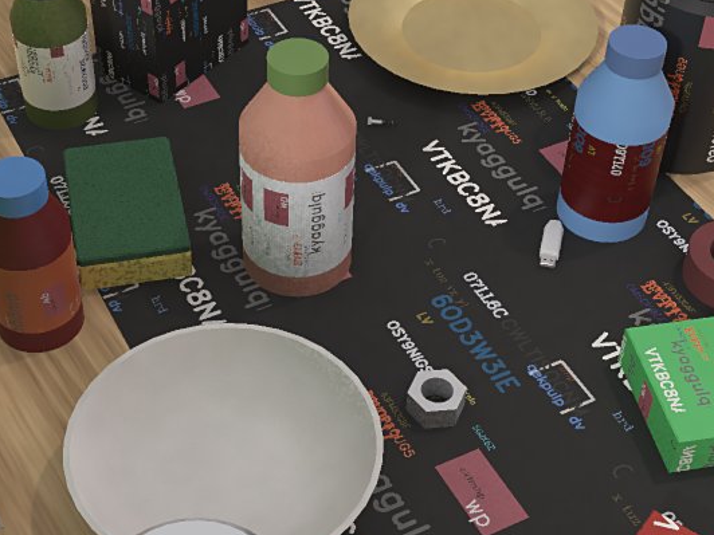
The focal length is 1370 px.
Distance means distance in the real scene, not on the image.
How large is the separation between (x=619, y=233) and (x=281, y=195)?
0.204m

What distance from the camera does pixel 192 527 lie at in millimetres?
503

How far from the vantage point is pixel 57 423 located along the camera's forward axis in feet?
2.209

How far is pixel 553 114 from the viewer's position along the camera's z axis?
85.6 centimetres

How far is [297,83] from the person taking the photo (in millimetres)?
656

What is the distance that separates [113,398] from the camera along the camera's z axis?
65.4 centimetres

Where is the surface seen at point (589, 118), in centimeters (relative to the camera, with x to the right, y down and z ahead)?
(12.2, -7.8, 72.7)

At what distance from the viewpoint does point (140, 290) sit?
73.9cm

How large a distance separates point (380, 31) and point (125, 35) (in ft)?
0.553

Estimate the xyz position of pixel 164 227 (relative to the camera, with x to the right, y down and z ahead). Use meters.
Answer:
(-0.104, -0.022, 0.738)

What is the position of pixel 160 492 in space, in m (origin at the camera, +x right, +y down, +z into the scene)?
(-0.092, 0.105, 0.641)

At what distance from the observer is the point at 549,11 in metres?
0.920

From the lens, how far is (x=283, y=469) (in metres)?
0.653

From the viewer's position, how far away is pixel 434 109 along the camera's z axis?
857 mm
